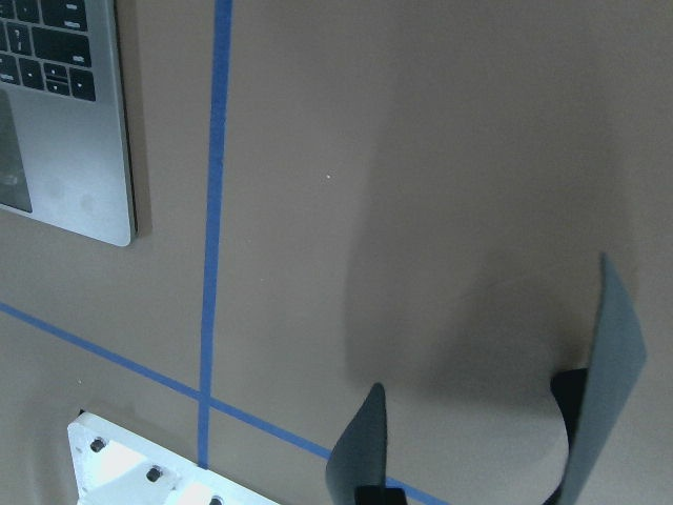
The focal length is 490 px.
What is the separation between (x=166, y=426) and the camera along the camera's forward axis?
40.9cm

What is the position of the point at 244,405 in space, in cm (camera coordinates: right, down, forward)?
(-6.9, 11.5, 36.1)

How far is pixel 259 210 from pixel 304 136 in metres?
0.06

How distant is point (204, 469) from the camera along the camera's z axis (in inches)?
16.26

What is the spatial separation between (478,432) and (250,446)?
18.1cm

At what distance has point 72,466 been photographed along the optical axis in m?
0.50

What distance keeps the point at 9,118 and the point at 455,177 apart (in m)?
0.28

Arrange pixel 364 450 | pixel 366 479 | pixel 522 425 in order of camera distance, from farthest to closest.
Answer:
pixel 522 425, pixel 364 450, pixel 366 479

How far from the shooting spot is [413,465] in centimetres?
32.4

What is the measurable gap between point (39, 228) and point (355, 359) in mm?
254

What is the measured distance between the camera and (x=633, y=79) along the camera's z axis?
192 mm

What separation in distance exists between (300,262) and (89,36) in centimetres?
17.0

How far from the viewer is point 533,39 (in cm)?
19.9

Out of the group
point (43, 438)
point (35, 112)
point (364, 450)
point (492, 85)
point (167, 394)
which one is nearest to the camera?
point (364, 450)

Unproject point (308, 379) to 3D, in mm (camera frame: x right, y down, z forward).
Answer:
(-19, 86, 326)

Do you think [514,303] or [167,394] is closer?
[514,303]

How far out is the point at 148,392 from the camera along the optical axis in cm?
39.9

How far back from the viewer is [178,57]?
261mm

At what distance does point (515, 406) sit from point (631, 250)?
11.0 cm

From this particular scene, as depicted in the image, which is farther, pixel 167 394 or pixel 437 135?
pixel 167 394

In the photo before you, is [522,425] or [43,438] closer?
[522,425]

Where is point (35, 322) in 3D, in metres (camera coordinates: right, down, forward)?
(-0.258, 0.061, 0.414)

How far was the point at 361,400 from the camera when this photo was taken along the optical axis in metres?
0.32
